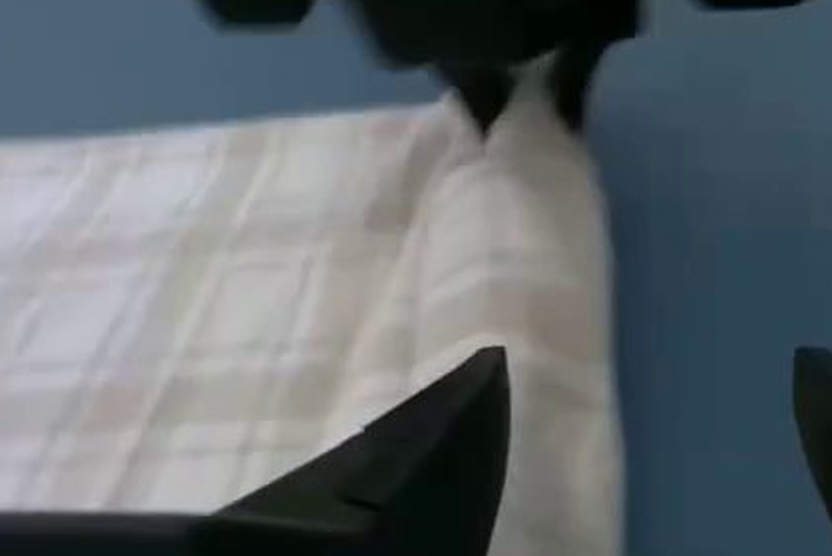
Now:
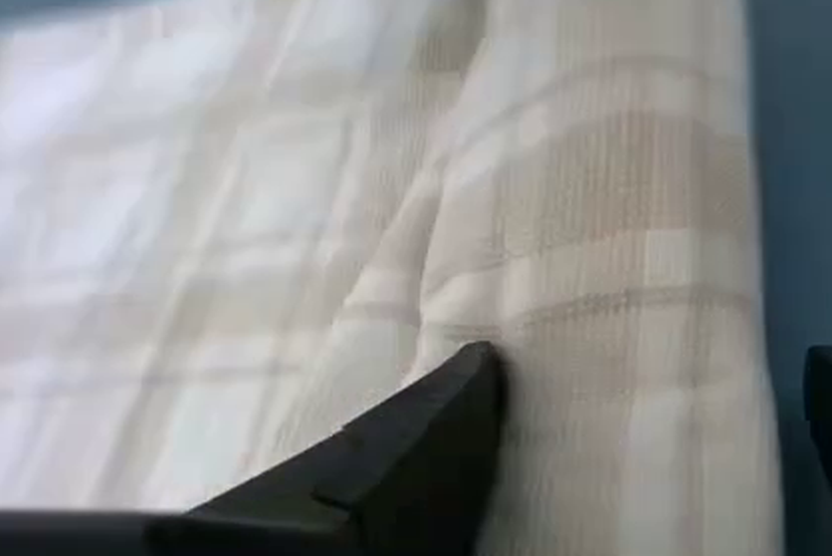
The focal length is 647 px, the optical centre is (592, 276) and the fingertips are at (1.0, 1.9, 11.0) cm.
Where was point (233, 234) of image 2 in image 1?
[208, 342]
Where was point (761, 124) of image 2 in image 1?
[617, 301]
